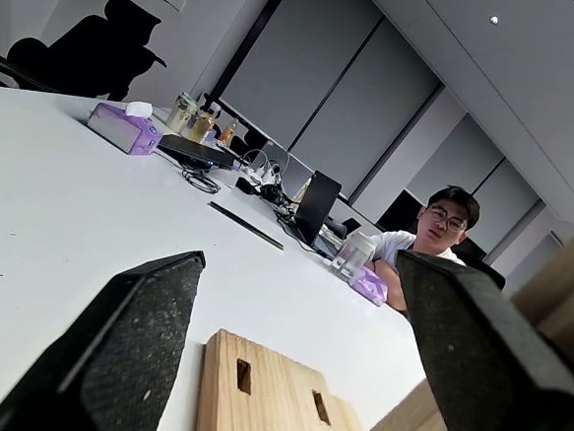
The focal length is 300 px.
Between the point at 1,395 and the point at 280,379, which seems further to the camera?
the point at 280,379

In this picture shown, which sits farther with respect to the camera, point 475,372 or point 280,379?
point 280,379

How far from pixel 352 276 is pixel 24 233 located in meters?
0.80

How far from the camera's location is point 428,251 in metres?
1.14

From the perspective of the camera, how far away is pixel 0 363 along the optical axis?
6.54 inches

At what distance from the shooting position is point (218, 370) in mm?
233

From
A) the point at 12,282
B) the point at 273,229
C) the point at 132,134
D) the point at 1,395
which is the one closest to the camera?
the point at 1,395

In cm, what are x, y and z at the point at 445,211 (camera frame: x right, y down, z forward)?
(58.9, -1.3, 110.7)

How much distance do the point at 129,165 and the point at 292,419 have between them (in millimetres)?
545

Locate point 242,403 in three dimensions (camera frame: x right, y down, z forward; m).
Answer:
(-0.034, 0.143, 0.217)

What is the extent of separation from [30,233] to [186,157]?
25.84 inches

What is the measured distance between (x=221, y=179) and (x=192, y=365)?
0.80 meters

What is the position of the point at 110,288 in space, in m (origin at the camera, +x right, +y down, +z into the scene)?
(-0.038, 0.016, 0.064)

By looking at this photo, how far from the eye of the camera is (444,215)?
110.5cm

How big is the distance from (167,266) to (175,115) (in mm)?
1278

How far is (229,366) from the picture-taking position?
242mm

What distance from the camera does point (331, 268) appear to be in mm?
932

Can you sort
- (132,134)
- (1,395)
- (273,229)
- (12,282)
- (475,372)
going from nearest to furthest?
(475,372), (1,395), (12,282), (132,134), (273,229)

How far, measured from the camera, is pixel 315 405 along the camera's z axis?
0.857 feet

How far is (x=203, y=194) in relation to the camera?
0.75 meters

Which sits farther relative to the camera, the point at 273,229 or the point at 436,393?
the point at 273,229

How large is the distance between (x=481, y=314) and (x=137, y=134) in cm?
69.1

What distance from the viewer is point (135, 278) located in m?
0.07
